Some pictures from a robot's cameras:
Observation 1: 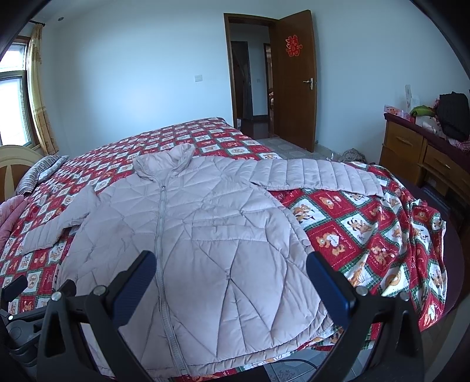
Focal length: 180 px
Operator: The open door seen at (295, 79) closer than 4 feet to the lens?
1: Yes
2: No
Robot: 2
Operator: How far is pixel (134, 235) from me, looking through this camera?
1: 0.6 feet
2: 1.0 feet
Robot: 2
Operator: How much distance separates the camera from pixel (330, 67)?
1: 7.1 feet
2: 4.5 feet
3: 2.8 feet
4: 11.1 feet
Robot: 2
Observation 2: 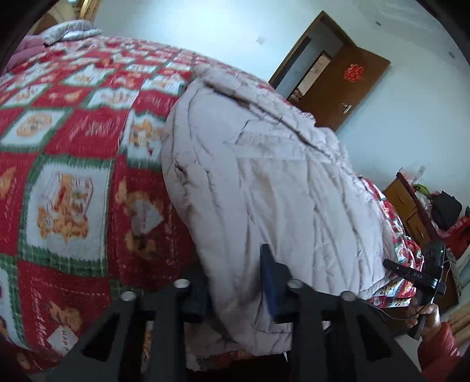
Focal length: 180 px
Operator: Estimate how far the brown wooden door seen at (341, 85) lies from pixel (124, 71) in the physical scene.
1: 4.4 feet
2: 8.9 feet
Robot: 2
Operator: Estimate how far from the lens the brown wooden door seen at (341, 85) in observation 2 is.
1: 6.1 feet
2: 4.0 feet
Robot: 1
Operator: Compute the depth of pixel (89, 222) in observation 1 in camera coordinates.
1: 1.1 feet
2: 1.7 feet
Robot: 1
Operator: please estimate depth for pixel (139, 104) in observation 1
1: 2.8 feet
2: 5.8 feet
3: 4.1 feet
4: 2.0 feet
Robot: 2
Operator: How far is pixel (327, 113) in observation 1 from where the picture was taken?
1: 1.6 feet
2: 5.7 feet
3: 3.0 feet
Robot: 2
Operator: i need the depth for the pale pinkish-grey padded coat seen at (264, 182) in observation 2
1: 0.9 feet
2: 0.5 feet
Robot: 2
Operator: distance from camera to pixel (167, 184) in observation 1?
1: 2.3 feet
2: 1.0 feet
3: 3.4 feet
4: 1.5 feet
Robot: 4
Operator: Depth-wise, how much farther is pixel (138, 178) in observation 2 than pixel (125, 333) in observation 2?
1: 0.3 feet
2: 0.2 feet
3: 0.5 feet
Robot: 1
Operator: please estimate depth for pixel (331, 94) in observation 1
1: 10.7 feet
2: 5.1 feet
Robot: 2
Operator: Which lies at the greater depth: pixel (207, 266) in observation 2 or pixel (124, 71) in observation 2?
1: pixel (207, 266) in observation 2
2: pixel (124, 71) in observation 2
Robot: 2
